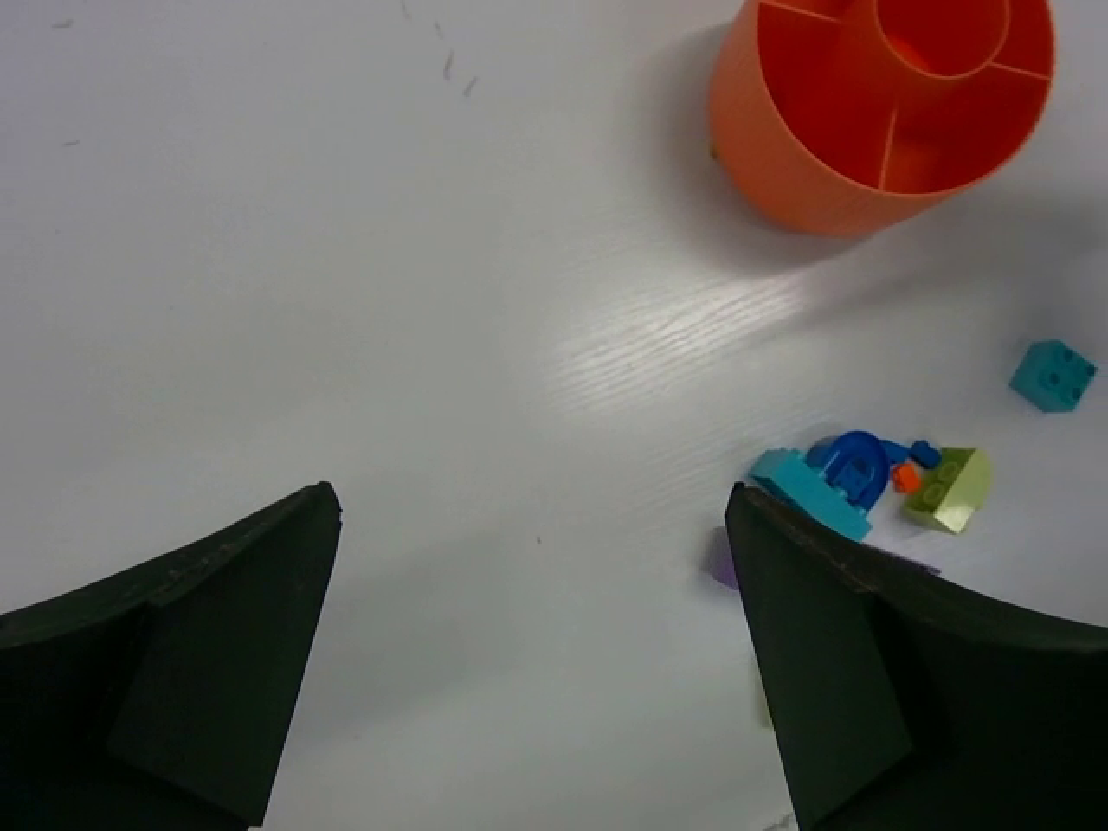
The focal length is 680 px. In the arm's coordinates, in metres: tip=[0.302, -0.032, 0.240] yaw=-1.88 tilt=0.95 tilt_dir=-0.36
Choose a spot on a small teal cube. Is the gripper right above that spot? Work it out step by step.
Small teal cube: at (1051, 376)
Where the gripper would land: (521, 482)
Offset right in the image ≈ 0.314 m
Offset up in the image ≈ 0.058 m
Image right, in the arm's axes = (cos(yaw), sin(yaw)) = (cos(-1.88), sin(-1.88)) = (-0.304, -0.953)
Image up, in the arm's axes = (-sin(yaw), cos(yaw)) = (0.953, -0.304)
Move = offset right × image right + offset up × image up = 0.314 × (-0.304, -0.953) + 0.058 × (0.953, -0.304) = (-0.040, -0.317) m
New position = tip + move = (0.302, -0.032) + (-0.040, -0.317) = (0.262, -0.349) m
Length of the move = √((-0.040)² + (-0.317)²) = 0.320 m
Lined up (within 0.02 m)? 0.320 ≥ 0.02, so no
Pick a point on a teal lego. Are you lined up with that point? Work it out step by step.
Teal lego: at (783, 471)
Where the gripper would land: (521, 482)
Offset right in the image ≈ 0.142 m
Offset up in the image ≈ 0.005 m
Image right, in the arm's axes = (cos(yaw), sin(yaw)) = (cos(-1.88), sin(-1.88)) = (-0.304, -0.953)
Image up, in the arm's axes = (-sin(yaw), cos(yaw)) = (0.953, -0.304)
Move = offset right × image right + offset up × image up = 0.142 × (-0.304, -0.953) + 0.005 × (0.953, -0.304) = (-0.038, -0.137) m
New position = tip + move = (0.302, -0.032) + (-0.038, -0.137) = (0.264, -0.169) m
Length of the move = √((-0.038)² + (-0.137)²) = 0.142 m
Lined up (within 0.02 m)? 0.142 ≥ 0.02, so no
